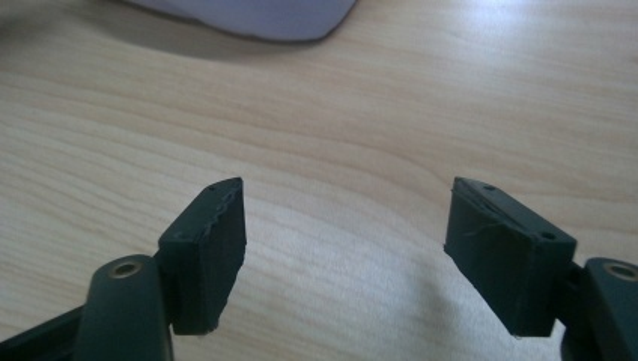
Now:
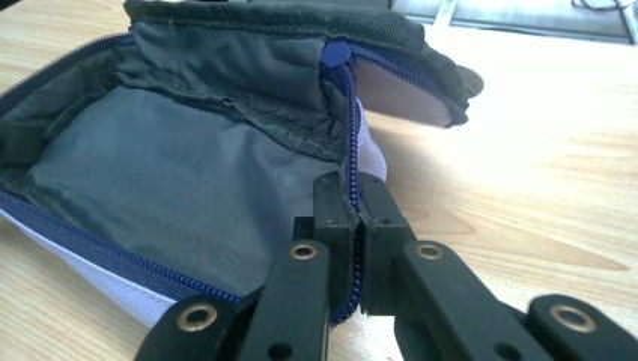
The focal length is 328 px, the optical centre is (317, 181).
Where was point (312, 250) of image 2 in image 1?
on the gripper
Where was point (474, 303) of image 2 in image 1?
on the gripper
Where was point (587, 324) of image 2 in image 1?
on the gripper
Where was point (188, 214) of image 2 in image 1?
out of view
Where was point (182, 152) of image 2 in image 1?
out of view
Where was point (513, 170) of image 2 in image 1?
out of view
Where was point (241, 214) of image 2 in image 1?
out of view
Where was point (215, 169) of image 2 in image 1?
out of view
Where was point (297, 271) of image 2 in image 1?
on the gripper
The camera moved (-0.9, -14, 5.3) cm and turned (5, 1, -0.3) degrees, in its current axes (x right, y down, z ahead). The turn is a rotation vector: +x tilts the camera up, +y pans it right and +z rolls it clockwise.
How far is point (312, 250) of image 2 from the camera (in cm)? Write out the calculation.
In image 1: it moves with the camera, so can't triangulate
Estimated depth ~ 7.2 cm
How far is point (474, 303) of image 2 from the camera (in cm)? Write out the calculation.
In image 1: it moves with the camera, so can't triangulate
Estimated depth ~ 5.7 cm
